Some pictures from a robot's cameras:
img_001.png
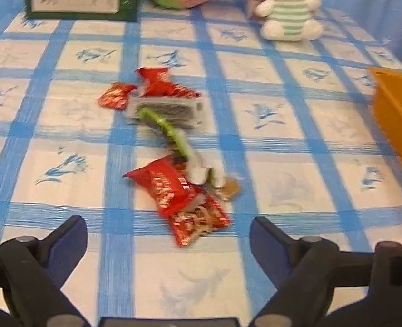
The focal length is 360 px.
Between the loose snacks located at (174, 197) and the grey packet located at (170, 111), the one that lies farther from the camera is the grey packet.
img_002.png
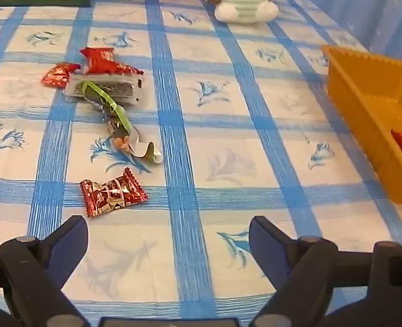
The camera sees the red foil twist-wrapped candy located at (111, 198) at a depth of 11.8 inches.
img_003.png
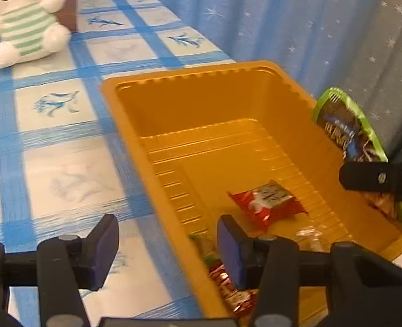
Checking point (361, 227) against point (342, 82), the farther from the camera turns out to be point (342, 82).
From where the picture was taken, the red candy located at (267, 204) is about 12.1 inches away.
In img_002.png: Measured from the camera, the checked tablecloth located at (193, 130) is 15.7 inches away.
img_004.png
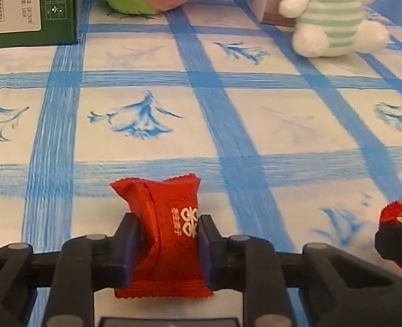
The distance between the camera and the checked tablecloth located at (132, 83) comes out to 11.3 inches.
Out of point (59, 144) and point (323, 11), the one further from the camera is point (323, 11).
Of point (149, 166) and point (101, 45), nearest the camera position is point (149, 166).
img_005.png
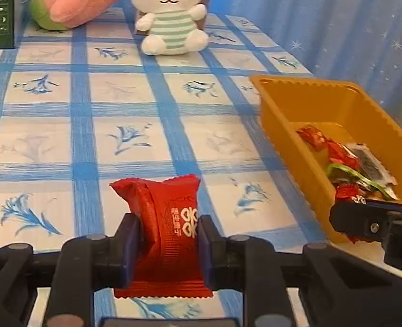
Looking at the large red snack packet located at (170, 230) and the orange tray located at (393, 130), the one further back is the orange tray.
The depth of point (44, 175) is 14.0 inches.
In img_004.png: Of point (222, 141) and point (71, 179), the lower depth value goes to point (71, 179).
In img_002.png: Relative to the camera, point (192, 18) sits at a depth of 23.8 inches.
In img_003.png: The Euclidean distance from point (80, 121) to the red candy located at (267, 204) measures 8.8 inches.
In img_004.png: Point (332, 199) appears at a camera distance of 8.9 inches.
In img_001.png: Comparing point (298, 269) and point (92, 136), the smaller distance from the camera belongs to point (298, 269).
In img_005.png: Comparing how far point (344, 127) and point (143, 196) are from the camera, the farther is point (344, 127).
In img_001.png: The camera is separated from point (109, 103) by 16.2 inches.
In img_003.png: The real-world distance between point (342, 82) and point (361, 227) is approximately 36.5 inches.
